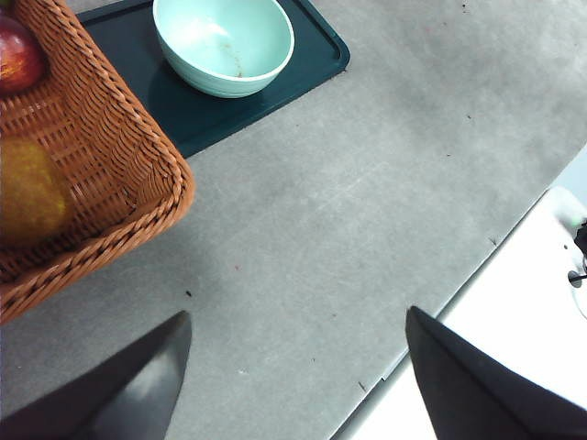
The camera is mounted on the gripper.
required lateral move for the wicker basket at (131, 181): Left
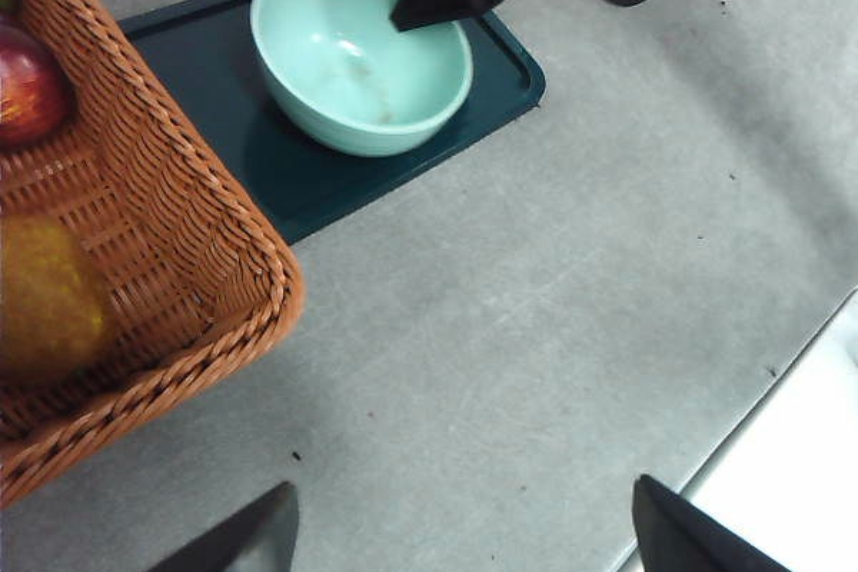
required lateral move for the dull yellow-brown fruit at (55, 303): Left
